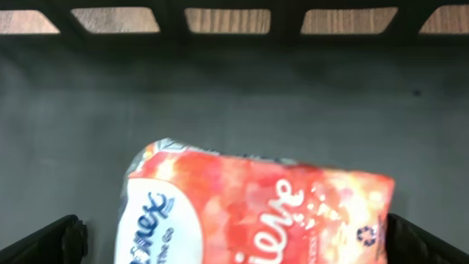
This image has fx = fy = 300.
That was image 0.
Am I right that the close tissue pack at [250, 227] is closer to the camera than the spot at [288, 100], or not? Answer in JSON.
{"estimate": true}
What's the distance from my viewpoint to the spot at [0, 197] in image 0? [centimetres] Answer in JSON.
{"estimate_cm": 11.4}
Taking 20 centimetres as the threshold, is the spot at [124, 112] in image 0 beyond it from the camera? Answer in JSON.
{"estimate": false}
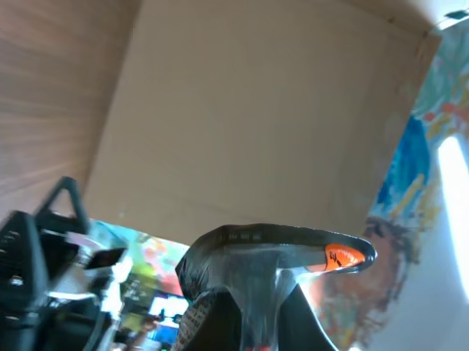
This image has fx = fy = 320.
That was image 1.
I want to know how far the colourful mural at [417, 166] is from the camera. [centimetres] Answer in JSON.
{"estimate_cm": 221.8}
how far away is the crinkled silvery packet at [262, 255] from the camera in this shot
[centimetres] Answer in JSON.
{"estimate_cm": 8.7}
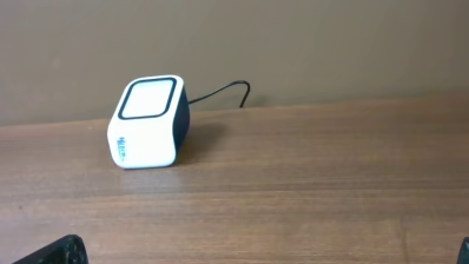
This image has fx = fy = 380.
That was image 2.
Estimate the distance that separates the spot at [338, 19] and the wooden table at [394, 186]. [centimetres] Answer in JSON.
{"estimate_cm": 28.7}
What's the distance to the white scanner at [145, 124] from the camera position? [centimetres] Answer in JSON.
{"estimate_cm": 50.4}
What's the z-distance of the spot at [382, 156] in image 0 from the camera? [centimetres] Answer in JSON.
{"estimate_cm": 10.9}
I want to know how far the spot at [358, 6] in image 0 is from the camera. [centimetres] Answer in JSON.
{"estimate_cm": 9.0}
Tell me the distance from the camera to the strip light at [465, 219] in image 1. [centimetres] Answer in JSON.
{"estimate_cm": 183.7}
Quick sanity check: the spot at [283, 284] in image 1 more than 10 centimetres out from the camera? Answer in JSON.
{"estimate": false}
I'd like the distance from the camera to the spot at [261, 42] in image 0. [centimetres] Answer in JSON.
{"estimate_cm": 11.4}
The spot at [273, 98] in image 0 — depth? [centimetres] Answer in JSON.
{"estimate_cm": 11.4}
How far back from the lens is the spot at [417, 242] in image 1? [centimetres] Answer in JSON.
{"estimate_cm": 228.4}
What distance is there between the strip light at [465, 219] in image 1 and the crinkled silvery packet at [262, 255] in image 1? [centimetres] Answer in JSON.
{"estimate_cm": 227.4}
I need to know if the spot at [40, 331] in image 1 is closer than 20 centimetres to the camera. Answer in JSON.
{"estimate": false}
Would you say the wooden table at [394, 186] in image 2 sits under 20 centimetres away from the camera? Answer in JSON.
{"estimate": false}
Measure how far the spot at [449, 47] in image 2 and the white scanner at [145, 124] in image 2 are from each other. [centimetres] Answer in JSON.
{"estimate_cm": 46.3}
